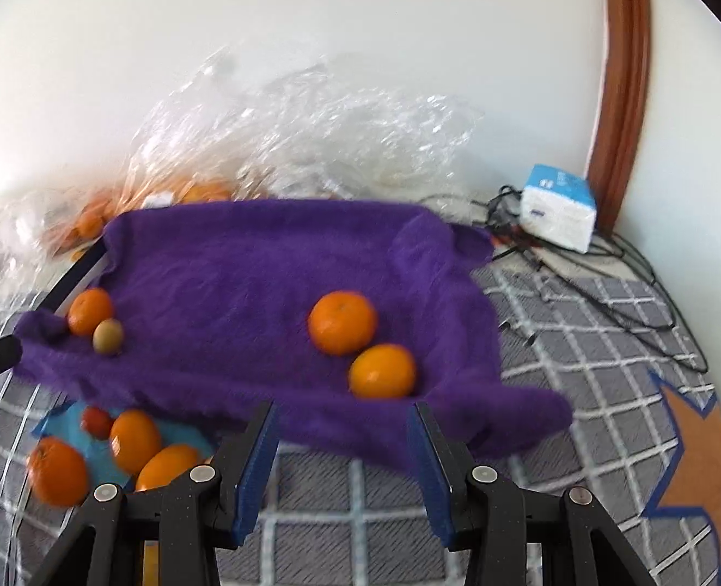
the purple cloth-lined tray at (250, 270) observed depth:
26.8 cm
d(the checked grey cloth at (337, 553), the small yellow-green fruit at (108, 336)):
20.1 cm
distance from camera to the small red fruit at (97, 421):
14.0 cm
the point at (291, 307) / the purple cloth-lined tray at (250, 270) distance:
6.1 cm
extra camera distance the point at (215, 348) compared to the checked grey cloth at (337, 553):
8.6 cm
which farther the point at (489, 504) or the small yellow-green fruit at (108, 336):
the small yellow-green fruit at (108, 336)
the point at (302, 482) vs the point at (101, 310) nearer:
the point at (302, 482)
